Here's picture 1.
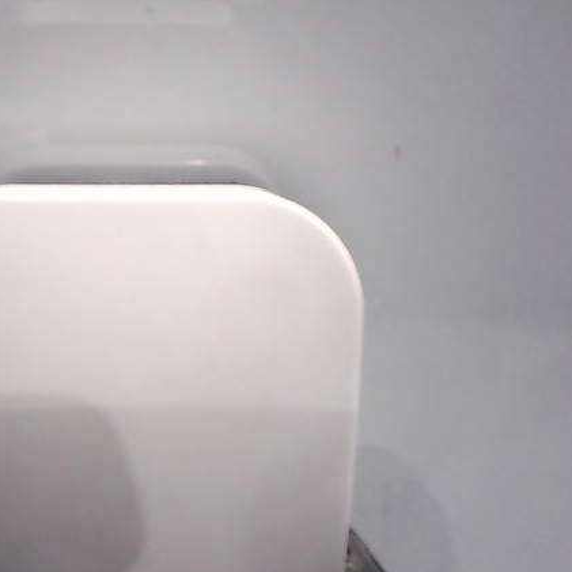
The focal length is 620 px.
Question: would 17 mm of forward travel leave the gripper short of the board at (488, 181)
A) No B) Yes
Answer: B)

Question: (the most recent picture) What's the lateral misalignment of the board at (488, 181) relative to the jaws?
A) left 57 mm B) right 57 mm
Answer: B)

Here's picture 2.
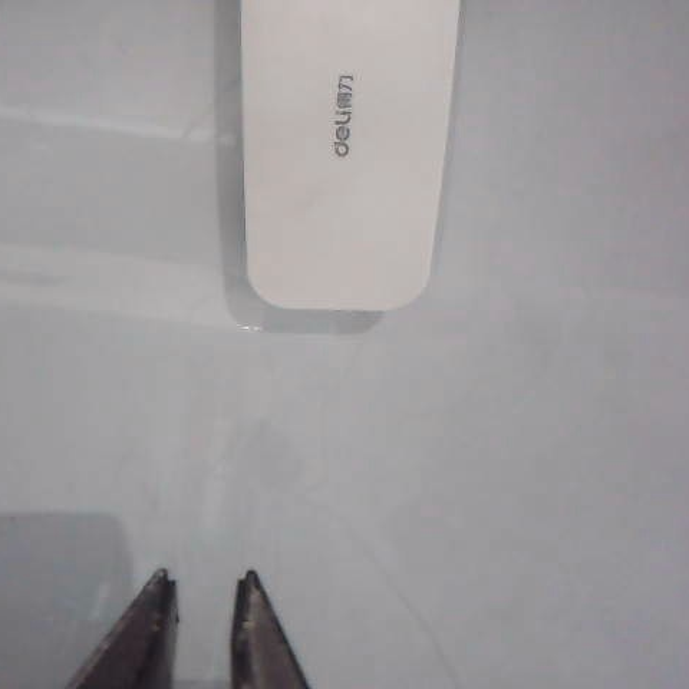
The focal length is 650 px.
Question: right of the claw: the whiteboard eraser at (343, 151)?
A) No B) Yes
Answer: B)

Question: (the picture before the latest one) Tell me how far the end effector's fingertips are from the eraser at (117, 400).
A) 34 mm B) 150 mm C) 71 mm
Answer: A)

